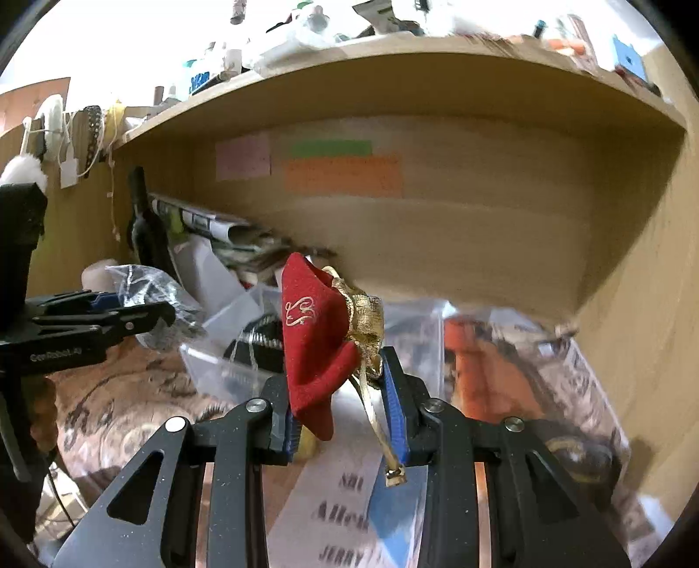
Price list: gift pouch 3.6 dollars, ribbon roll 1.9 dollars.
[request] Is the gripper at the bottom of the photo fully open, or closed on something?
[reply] Closed on something
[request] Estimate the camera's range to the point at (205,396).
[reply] The distance from the camera to the point at (205,396) is 0.275 meters.
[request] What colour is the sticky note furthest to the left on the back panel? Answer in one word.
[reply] Pink
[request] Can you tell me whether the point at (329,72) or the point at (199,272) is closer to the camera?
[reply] Between the point at (329,72) and the point at (199,272), the lens is nearest to the point at (329,72).
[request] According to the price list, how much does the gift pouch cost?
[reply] 3.6 dollars
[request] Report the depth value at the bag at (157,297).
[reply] Relative to the camera, the bag at (157,297) sits at a depth of 0.168 meters.
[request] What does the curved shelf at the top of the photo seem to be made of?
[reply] The shelf seems to be made of wood.
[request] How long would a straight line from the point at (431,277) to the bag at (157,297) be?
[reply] The vector from the point at (431,277) to the bag at (157,297) has a length of 0.371 meters.
